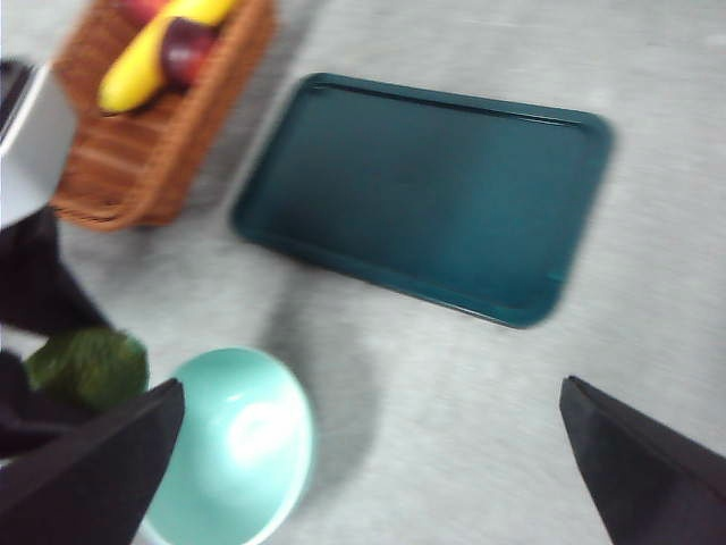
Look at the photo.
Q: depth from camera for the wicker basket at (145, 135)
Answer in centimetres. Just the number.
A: 48.8
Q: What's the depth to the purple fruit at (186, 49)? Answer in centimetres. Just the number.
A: 42.8
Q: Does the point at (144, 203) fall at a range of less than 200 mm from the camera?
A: No
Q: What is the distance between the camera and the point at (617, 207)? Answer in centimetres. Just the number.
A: 34.5
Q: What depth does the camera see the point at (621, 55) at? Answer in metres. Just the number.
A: 0.384
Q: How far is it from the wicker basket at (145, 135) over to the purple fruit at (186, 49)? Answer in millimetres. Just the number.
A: 102
